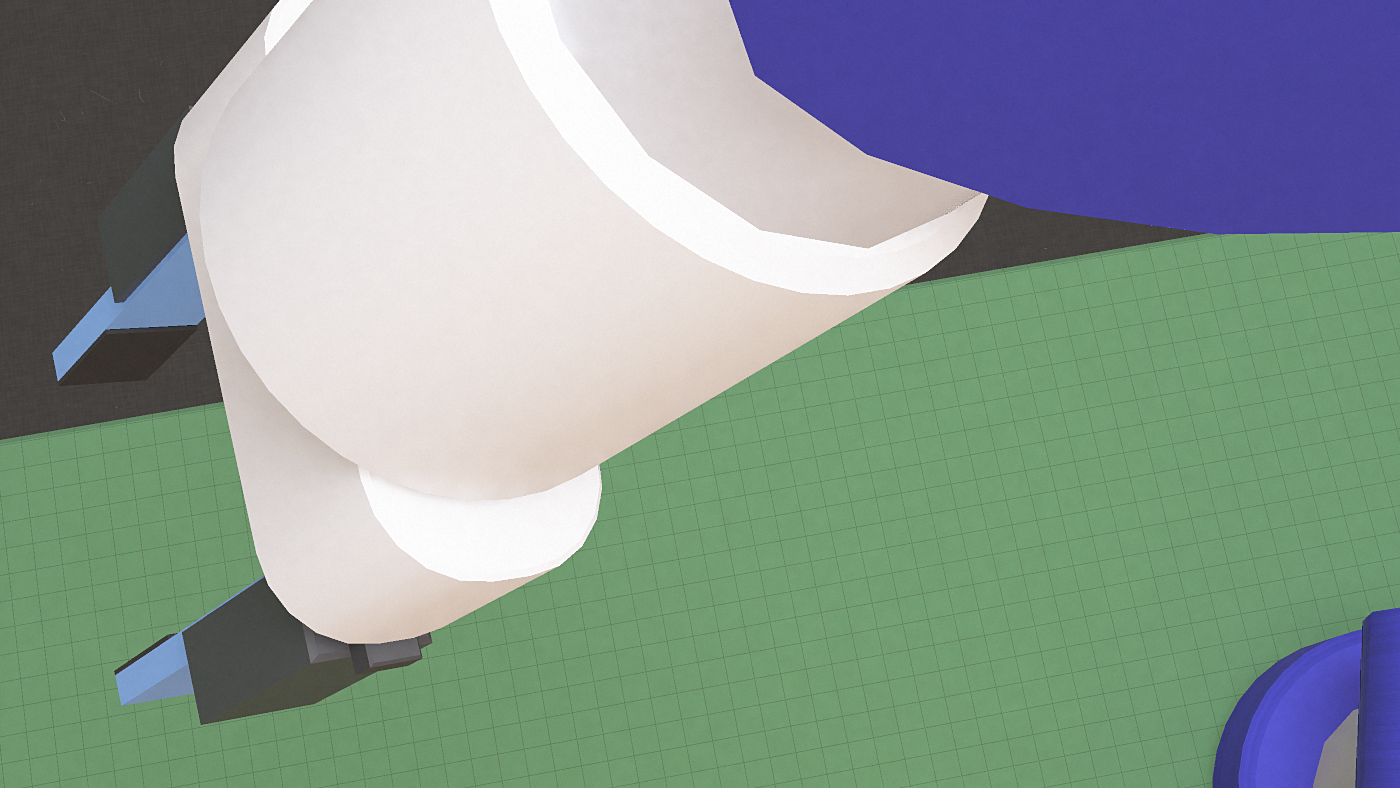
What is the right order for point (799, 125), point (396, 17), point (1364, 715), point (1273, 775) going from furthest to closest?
point (1273, 775), point (1364, 715), point (396, 17), point (799, 125)

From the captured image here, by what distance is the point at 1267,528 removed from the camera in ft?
2.136

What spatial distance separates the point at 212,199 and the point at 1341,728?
1.497 ft

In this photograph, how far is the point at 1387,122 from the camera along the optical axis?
0.153m

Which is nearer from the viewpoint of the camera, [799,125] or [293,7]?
[799,125]

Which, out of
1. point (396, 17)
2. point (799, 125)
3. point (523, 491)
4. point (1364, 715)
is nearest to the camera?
point (799, 125)

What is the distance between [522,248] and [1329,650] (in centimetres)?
47.1

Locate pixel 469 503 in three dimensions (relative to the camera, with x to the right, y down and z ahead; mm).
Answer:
(-30, 14, 257)

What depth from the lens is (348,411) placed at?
0.777 feet

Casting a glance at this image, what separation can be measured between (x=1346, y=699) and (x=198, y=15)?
123.6 cm

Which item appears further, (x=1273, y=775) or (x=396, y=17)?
(x=1273, y=775)

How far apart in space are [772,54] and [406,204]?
0.210 ft

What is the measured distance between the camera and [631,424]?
0.766 ft

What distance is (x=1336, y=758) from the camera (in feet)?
1.918

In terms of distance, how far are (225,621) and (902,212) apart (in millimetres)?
158

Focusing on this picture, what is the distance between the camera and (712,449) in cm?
64.9

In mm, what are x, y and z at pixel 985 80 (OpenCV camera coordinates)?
(23, -25, 155)

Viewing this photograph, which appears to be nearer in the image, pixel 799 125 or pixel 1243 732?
pixel 799 125

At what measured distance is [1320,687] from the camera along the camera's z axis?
0.604m

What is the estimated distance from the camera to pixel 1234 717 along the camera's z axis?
626 millimetres

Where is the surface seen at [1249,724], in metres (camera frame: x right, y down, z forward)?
(0.171, 0.103, 0.605)

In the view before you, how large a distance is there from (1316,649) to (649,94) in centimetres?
48.2

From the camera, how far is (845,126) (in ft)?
0.552
